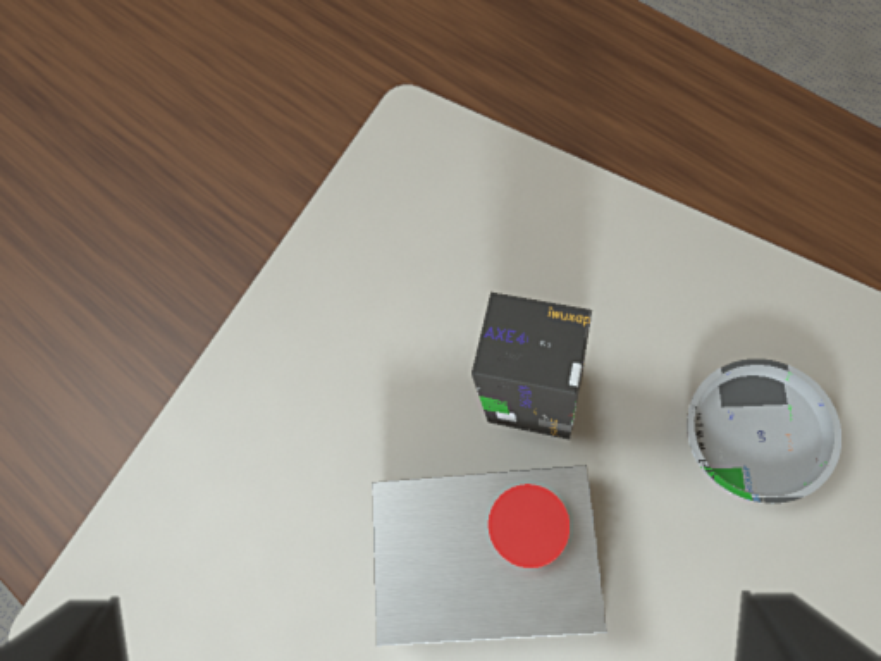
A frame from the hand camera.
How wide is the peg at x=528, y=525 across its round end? 4.2 cm
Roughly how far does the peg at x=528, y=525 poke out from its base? 1.0 cm
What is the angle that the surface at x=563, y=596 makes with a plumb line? 90 degrees
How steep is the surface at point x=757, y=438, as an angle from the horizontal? 0 degrees
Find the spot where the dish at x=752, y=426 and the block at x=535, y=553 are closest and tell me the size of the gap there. 6.0 cm
